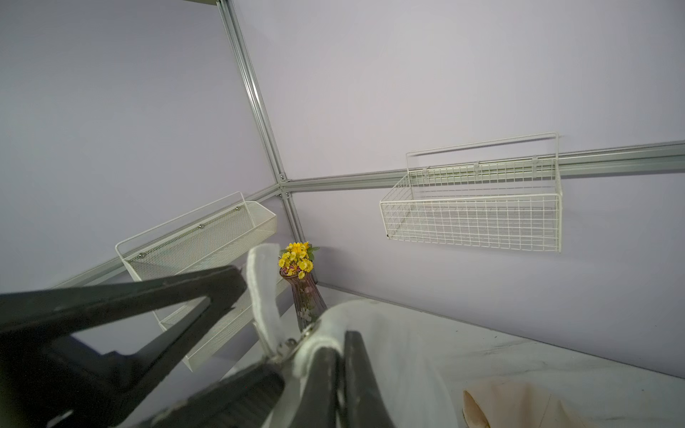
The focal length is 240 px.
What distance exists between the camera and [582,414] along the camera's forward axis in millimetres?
413

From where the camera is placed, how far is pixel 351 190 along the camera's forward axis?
0.712m

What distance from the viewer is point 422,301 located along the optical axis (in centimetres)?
72.0

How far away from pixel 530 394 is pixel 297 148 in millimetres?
749

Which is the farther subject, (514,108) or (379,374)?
(514,108)

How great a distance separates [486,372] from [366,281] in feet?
1.310

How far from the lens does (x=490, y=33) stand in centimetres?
40.2

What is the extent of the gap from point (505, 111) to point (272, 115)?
0.642m

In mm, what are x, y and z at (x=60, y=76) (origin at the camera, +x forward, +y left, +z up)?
(472, 549, 243)

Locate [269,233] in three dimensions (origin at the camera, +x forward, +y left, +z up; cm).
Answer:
(68.6, 19.8, -6.5)

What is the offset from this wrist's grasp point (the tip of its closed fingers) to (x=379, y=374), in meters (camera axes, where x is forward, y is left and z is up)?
(0.004, -0.017, -0.014)

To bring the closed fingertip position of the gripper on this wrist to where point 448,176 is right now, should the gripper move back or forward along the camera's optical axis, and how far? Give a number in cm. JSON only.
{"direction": "forward", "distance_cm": 42.4}

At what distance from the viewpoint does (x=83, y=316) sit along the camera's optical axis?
7.9 centimetres

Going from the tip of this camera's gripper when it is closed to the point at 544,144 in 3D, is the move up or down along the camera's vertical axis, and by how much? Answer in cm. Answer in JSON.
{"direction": "up", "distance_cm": 15.5}

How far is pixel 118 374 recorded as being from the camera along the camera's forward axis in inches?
3.94

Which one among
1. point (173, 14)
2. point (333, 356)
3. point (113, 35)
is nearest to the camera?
point (333, 356)

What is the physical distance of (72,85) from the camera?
485mm

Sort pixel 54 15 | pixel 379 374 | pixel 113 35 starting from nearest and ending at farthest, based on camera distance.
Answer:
pixel 379 374 < pixel 54 15 < pixel 113 35

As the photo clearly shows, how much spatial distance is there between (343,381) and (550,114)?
0.516 m

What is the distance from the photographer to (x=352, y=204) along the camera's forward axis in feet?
2.398

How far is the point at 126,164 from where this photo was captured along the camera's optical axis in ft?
1.805

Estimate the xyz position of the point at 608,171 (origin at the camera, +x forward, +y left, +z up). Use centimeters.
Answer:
(37.6, -42.5, 5.5)

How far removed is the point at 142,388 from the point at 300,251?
1.861ft

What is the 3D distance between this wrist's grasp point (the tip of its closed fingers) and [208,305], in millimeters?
60

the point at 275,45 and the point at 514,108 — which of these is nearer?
the point at 514,108

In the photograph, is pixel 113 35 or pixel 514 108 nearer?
pixel 514 108

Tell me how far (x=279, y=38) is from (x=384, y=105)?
1.170ft
